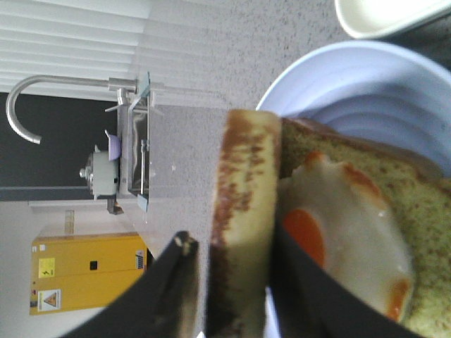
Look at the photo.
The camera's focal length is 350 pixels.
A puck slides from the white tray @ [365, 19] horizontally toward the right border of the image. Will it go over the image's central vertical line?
no
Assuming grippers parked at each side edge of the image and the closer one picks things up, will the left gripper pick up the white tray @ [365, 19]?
no
